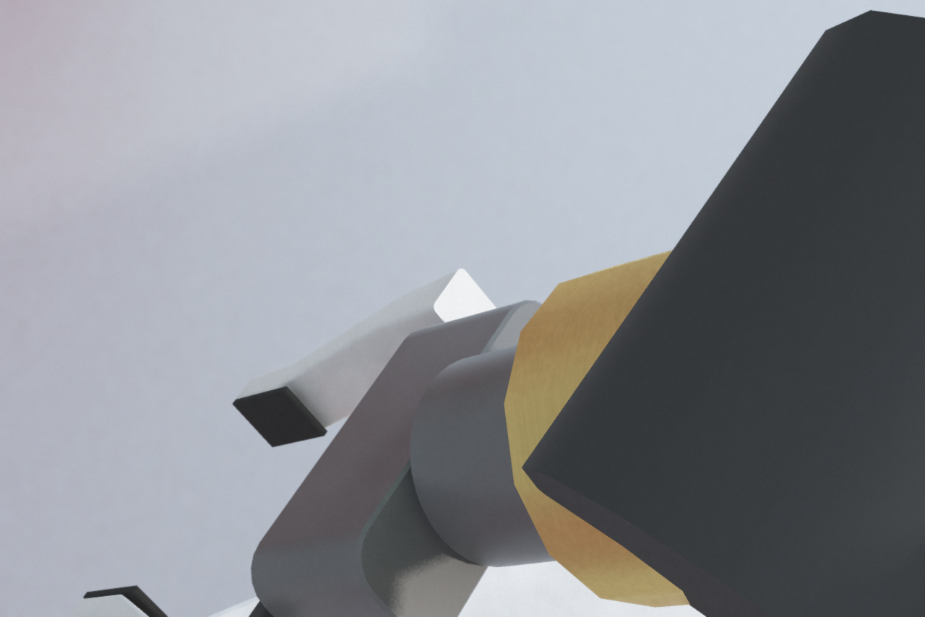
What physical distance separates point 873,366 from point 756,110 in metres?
1.31

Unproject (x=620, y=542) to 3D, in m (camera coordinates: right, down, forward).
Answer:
(0.032, 0.047, 0.361)

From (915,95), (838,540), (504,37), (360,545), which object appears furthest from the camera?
(504,37)

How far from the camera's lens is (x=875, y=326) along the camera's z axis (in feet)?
1.00

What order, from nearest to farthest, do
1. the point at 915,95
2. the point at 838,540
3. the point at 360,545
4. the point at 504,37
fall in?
the point at 838,540 < the point at 915,95 < the point at 360,545 < the point at 504,37

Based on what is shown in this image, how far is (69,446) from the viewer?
1.54 meters

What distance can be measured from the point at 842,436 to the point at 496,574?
534 mm

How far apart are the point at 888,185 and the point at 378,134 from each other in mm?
1286

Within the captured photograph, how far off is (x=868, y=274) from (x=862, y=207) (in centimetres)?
1.3

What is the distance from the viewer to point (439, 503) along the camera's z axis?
1.369 feet

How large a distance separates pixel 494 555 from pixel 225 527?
3.735ft

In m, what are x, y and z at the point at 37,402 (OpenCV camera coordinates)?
(-0.367, 0.081, 1.550)

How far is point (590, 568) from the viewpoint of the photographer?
1.242 ft

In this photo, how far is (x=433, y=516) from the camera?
1.381ft

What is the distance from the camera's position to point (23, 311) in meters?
1.56

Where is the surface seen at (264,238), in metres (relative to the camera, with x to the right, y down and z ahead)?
(-0.173, -0.062, 1.572)

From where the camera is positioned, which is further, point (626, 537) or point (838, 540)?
point (626, 537)

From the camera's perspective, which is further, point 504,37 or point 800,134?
point 504,37

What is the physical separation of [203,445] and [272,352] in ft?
0.33

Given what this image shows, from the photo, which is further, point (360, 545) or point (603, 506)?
point (360, 545)

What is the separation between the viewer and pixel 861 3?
1.60 meters

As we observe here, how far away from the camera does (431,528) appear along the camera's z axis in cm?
42.7

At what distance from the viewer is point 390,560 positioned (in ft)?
1.37
